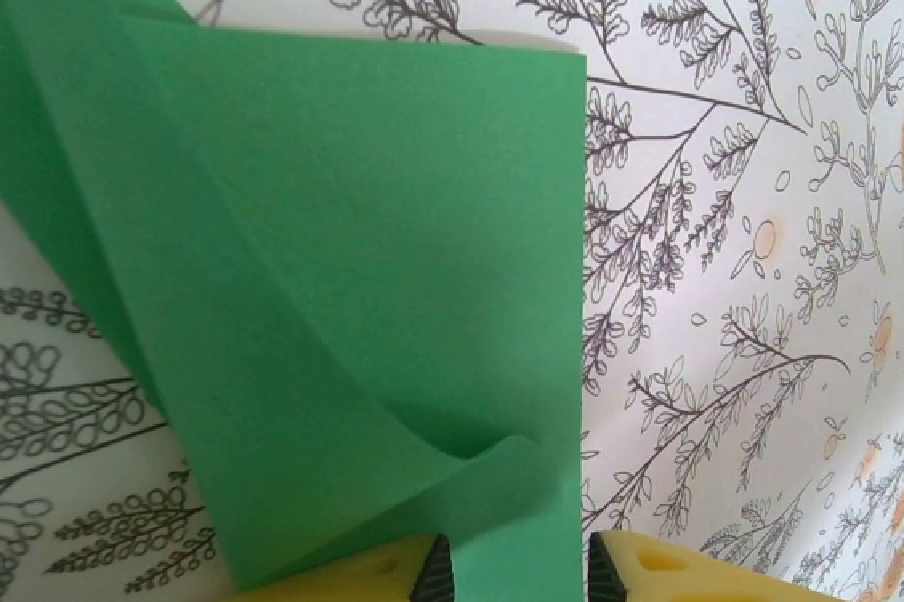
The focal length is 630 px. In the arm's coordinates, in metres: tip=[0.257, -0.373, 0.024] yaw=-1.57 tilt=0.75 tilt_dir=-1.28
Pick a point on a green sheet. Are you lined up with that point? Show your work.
Green sheet: at (318, 232)
Where the gripper would land if lowered vertically: (487, 537)
Offset right in the picture ≈ -0.024 m
Offset up in the picture ≈ 0.050 m
Picture right, in the arm's axes = (cos(yaw), sin(yaw)) = (cos(-1.57), sin(-1.57)) = (0.001, -1.000)
Picture up, in the arm's axes = (-sin(yaw), cos(yaw)) = (1.000, 0.001)
Move = offset right × picture right + offset up × picture up = -0.024 × (0.001, -1.000) + 0.050 × (1.000, 0.001) = (0.050, 0.024) m
Target = tip + move = (0.257, -0.373) + (0.050, 0.024) = (0.307, -0.349) m
Length of the move = √(0.050² + 0.024²) = 0.055 m
Lined up (within 0.02 m)? 0.055 ≥ 0.02, so no
